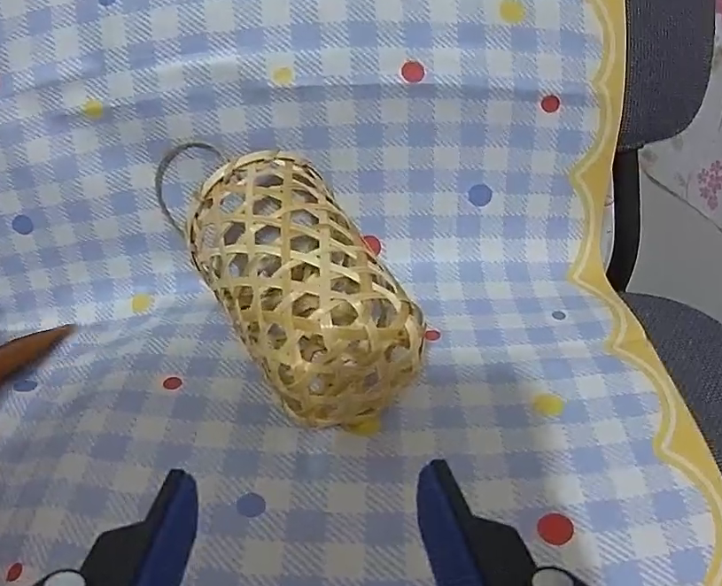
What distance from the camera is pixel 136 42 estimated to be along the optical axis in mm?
263

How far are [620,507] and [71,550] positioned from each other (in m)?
0.221

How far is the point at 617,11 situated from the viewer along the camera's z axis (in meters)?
0.266

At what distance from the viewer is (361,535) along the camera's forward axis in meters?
0.192

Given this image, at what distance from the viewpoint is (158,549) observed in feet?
0.287

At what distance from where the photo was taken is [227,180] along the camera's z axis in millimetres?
269

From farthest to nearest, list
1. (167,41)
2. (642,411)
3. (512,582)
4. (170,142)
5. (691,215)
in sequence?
(691,215) → (170,142) → (167,41) → (642,411) → (512,582)

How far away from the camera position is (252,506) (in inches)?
7.91

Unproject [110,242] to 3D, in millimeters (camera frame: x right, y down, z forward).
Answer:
(-158, -35, 322)

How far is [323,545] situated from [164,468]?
0.254 feet

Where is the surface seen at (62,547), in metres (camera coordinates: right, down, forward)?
(-0.115, 0.097, 0.172)

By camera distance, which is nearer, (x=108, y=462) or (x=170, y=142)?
(x=108, y=462)

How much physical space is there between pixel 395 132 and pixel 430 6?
0.077 metres

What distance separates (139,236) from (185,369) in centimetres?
10.7

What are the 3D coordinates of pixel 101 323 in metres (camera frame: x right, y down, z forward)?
(-0.170, 0.018, 0.331)

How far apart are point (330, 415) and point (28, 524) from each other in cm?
13.9

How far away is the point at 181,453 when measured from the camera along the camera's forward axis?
221 millimetres

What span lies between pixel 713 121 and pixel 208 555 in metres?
0.585

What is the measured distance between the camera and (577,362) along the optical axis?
27.1 centimetres

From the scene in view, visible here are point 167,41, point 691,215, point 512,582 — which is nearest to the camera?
point 512,582

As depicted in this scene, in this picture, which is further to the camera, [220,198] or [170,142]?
[170,142]

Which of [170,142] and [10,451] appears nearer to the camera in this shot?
[10,451]

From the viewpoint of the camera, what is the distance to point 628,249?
1.157 ft
